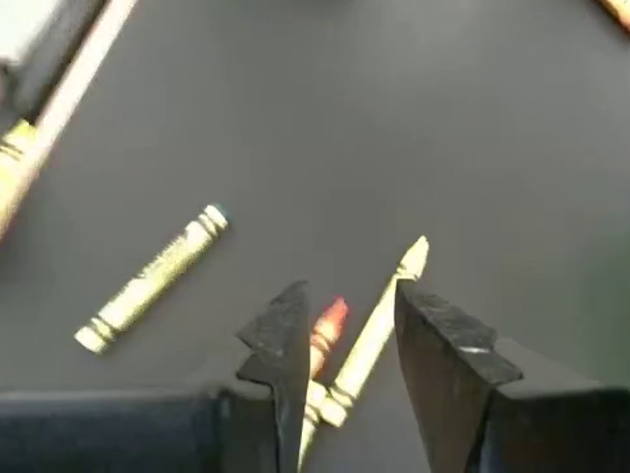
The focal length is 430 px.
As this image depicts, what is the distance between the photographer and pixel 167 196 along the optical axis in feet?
0.670

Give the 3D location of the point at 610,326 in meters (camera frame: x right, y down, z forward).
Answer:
(0.137, 0.042, 0.197)

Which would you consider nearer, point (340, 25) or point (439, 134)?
point (439, 134)

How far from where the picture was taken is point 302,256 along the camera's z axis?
19.8 centimetres

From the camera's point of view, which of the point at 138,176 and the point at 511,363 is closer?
the point at 511,363

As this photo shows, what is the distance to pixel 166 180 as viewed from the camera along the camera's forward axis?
0.208 m

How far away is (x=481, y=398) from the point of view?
2.49 inches

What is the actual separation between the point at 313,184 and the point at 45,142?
5.34 inches

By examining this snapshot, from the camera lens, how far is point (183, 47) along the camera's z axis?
24.7 centimetres

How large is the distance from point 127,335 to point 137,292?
19 mm

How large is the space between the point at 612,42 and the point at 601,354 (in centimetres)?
21.8

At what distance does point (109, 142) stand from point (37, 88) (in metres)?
0.055

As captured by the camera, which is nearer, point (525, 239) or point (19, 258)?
point (19, 258)

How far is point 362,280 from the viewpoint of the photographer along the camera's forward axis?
0.195 m

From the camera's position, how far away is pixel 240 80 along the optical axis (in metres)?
0.240

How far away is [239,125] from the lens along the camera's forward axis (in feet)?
0.743

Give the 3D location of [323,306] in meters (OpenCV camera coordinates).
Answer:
(0.004, 0.031, 0.188)
